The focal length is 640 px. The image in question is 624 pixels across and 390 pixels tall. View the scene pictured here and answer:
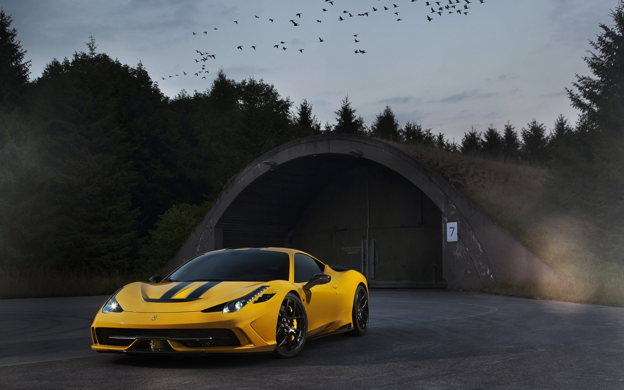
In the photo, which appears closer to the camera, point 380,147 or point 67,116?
point 380,147

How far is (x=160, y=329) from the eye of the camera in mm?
6293

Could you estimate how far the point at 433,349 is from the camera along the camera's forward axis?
7.66 m

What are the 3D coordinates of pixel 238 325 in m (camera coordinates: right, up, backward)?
(-0.73, -1.30, -6.36)

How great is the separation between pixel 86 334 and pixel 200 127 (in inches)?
2400

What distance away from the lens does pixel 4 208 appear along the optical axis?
33.5m

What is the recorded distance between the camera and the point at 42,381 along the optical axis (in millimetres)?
5672

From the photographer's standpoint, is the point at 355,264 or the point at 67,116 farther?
the point at 67,116

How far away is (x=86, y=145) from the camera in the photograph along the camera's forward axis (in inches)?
1827

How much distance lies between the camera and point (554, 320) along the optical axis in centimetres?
1121

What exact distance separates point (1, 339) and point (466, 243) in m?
18.0

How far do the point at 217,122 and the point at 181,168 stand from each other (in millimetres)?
15940

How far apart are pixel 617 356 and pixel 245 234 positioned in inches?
1111

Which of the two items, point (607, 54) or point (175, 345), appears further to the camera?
point (607, 54)

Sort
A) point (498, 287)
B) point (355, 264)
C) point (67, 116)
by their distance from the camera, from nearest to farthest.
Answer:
point (498, 287)
point (355, 264)
point (67, 116)

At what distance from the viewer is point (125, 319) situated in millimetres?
6488

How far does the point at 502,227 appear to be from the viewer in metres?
22.8

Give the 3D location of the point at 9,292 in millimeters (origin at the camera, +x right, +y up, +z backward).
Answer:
(-10149, -3263, -21547)

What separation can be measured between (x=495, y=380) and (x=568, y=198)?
20554 millimetres

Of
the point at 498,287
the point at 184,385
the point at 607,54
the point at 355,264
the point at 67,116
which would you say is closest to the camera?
the point at 184,385

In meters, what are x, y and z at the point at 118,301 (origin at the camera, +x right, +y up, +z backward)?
(-2.08, -1.14, -6.91)

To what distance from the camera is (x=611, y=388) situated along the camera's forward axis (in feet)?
17.2

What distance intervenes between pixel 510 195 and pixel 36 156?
93.0 ft
